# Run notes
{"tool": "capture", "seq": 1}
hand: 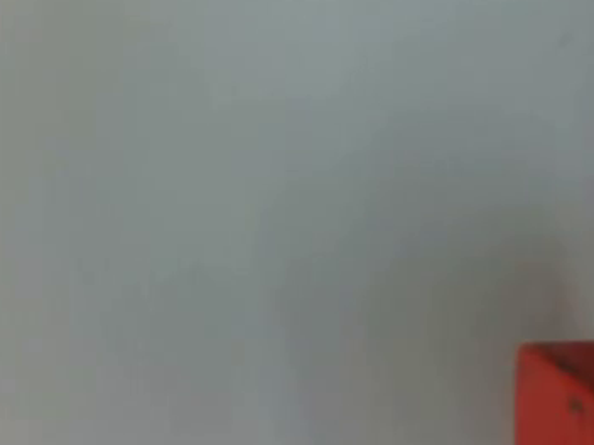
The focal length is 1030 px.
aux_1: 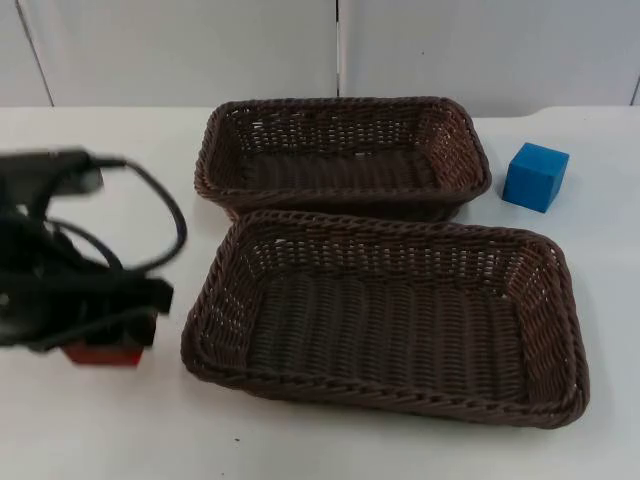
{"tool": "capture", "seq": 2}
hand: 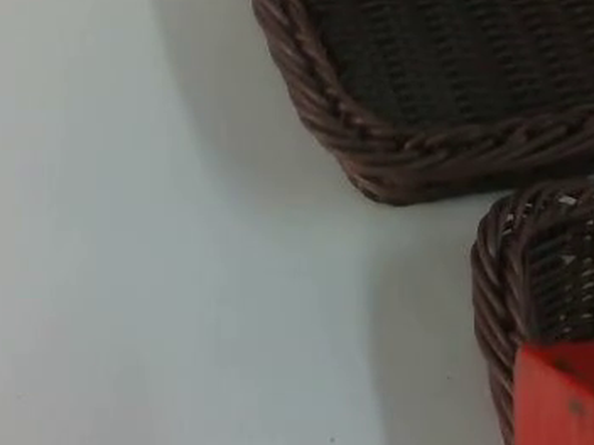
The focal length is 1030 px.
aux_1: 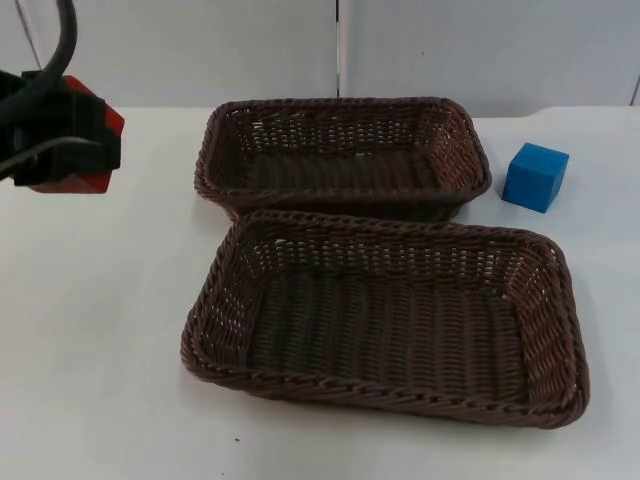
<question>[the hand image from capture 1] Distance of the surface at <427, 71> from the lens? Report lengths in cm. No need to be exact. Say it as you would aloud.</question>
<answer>eighteen centimetres</answer>
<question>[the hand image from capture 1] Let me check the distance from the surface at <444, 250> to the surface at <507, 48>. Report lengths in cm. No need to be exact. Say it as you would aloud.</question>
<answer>four centimetres</answer>
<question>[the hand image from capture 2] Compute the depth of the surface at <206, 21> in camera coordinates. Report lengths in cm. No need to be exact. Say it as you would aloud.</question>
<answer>forty-three centimetres</answer>
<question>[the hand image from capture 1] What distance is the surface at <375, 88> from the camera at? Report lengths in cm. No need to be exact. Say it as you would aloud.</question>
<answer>eighteen centimetres</answer>
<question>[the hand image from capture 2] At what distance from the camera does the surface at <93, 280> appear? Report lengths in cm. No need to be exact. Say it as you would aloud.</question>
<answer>thirty-six centimetres</answer>
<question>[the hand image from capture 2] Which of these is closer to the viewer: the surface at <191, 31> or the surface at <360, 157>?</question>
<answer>the surface at <360, 157></answer>
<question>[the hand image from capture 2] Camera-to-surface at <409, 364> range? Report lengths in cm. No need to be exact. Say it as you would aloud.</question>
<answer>thirty-six centimetres</answer>
